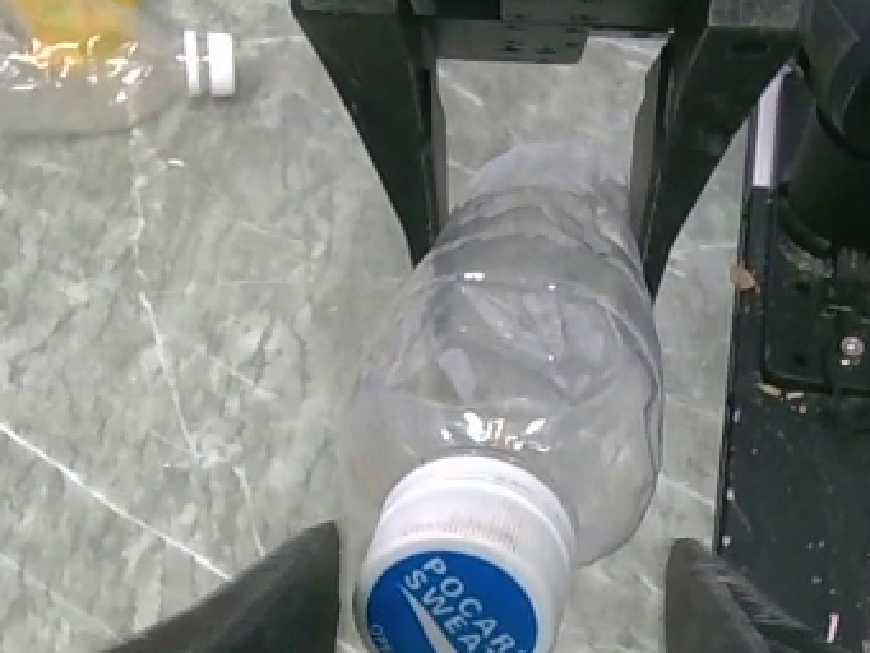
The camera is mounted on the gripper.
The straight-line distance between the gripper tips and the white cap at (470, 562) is 1.7 cm.
